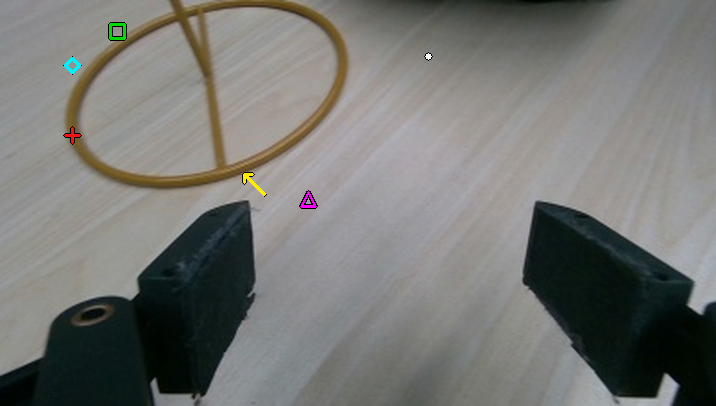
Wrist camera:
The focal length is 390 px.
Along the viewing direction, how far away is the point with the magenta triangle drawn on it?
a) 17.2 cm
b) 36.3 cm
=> a
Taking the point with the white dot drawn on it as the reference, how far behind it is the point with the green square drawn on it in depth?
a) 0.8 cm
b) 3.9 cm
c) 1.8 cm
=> b
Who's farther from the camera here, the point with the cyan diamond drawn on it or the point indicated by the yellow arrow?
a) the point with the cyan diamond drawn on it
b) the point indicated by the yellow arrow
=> a
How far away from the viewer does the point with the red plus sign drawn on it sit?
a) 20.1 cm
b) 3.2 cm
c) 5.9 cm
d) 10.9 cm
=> a
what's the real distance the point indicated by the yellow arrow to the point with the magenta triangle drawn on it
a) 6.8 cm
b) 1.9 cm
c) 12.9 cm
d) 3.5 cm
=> d
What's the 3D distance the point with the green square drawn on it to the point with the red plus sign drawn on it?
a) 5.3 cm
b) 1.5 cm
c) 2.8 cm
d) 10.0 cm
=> d
